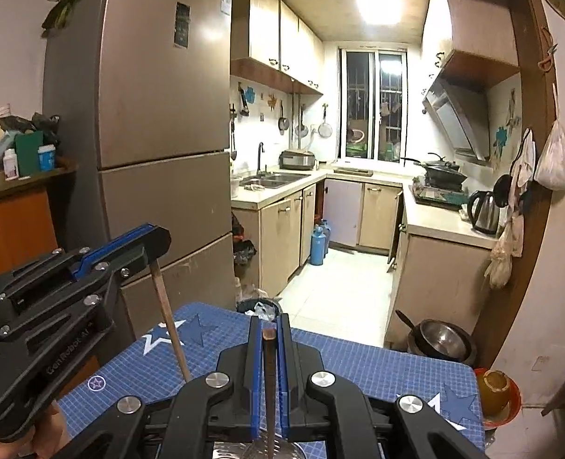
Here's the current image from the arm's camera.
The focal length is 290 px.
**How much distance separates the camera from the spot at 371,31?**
230.0 cm

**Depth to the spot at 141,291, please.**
79.8 cm

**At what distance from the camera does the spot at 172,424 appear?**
5.3 cm

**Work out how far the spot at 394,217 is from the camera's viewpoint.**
260.8 cm

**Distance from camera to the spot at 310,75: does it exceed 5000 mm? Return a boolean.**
False

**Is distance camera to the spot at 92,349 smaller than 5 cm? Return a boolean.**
False

